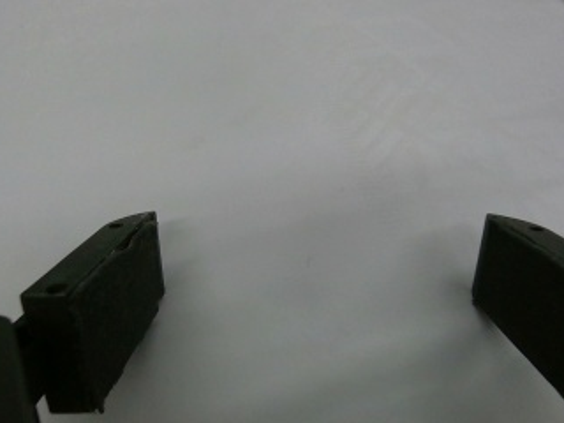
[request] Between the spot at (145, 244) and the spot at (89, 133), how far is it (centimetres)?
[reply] 7.2 cm
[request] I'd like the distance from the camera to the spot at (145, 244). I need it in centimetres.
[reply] 8.5 cm
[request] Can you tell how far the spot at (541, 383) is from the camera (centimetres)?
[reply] 9.5 cm
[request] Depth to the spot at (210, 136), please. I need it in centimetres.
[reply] 13.3 cm
